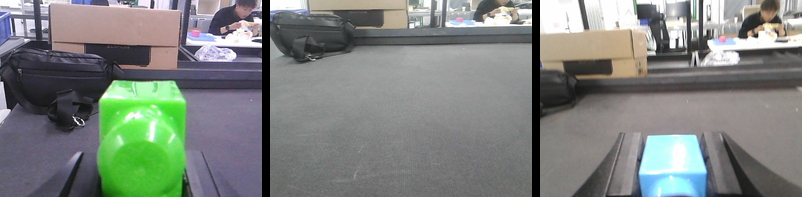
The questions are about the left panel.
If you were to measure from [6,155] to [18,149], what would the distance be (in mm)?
26

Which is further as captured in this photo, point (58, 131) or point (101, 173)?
point (58, 131)

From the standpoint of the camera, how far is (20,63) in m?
0.742

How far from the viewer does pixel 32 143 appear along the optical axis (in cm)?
60.8

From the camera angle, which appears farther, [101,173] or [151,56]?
[151,56]

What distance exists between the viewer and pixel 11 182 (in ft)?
1.604

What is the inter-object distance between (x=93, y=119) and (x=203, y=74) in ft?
1.530

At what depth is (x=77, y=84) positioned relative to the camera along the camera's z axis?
0.774 m

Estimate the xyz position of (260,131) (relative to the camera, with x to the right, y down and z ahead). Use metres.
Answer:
(0.353, 0.090, 0.698)

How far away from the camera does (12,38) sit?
163.9 centimetres

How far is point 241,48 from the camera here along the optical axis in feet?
6.385

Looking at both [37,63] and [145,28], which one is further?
[145,28]

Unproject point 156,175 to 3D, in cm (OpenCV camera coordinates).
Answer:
(0.8, 2.3, 7.8)

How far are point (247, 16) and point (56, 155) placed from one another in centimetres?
242.8

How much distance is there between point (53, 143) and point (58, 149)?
29mm

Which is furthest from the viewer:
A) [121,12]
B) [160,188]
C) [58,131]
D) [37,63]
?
[121,12]

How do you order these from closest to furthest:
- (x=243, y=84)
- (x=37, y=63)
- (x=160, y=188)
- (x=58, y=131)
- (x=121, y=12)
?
1. (x=160, y=188)
2. (x=58, y=131)
3. (x=37, y=63)
4. (x=121, y=12)
5. (x=243, y=84)

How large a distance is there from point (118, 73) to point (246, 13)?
2.033 m

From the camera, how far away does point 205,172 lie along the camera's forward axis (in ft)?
0.293

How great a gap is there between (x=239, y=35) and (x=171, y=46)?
5.202 feet

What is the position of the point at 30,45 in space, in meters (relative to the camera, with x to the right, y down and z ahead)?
(-0.519, -0.276, 1.348)

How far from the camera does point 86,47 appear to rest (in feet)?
2.950

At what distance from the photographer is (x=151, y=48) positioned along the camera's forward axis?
92.6 centimetres
